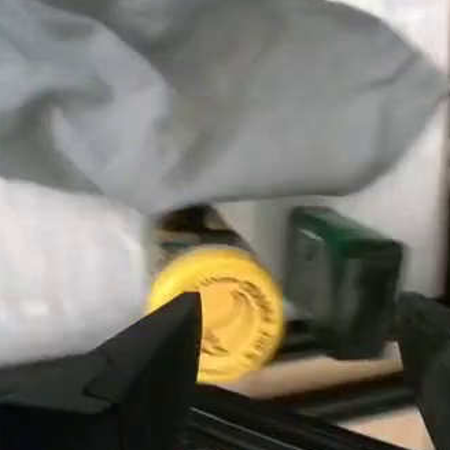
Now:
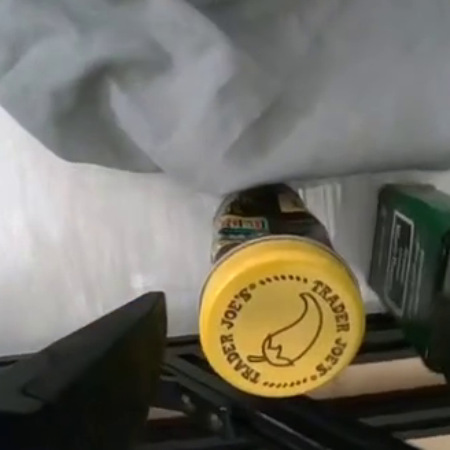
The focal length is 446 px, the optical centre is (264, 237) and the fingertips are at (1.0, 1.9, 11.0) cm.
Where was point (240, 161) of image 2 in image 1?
[175, 183]
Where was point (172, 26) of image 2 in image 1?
[114, 64]
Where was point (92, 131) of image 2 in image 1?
[31, 151]
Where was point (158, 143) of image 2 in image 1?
[100, 165]
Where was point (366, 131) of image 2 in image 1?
[282, 161]
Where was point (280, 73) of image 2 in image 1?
[209, 110]
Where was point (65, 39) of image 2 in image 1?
[12, 67]
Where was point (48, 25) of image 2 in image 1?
out of view
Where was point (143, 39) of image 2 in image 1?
[87, 73]
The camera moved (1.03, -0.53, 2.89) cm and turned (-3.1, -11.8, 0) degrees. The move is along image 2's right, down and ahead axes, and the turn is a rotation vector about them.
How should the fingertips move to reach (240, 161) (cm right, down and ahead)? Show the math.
Same point in image 1: (175, 183)
Lens distortion: small
Without the rotation = (175, 183) rotated by (3.1, 11.8, 0) degrees = (268, 160)
Parallax in x = 268 − 240 = 28 px
Pixels from centre = 268 − 264 = 4 px
Depth = (focal length × move right − pixels from centre × move ahead) ÷ parallax = (446 × 1.03 − 4 × 2.89) ÷ 28 = (459.38 − 11.56) ÷ 28 = 447.82 ÷ 28 = 16.0 cm
Right of the camera = (x − centre x) × depth ÷ focal length = (240 − 264) × 16.0 ÷ 446 = -0.9 cm
Down from the camera = (y − centre y) × depth ÷ focal length = (161 − 237) × 16.0 ÷ 446 = -2.7 cm
From the fingertips = (right, down, depth) − fingertips = (-0.9, -2.7, 16.0) − (1.0, 1.9, 11.0) = (-1.9, -4.6, 5.0) cm
Between the fingers? no
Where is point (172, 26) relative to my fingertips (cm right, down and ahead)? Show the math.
Same point in image 1: (114, 64)
Lens distortion: small
Without the rotation = (114, 64) rotated by (3.1, 11.8, 0) degrees = (209, 44)
Parallax in x = 209 − 172 = 37 px
Pixels from centre = 209 − 264 = -55 px
Depth = (focal length × move right − pixels from centre × move ahead) ÷ parallax = (446 × 1.03 − (-55) × 2.89) ÷ 37 = (459.38 − (-158.95)) ÷ 37 = 618.33 ÷ 37 = 16.7 cm
Right of the camera = (x − centre x) × depth ÷ focal length = (172 − 264) × 16.7 ÷ 446 = -3.4 cm
Down from the camera = (y − centre y) × depth ÷ focal length = (26 − 237) × 16.7 ÷ 446 = -7.9 cm
From the fingertips = (right, down, depth) − fingertips = (-3.4, -7.9, 16.7) − (1.0, 1.9, 11.0) = (-4.4, -9.8, 5.7) cm
Between the fingers? no
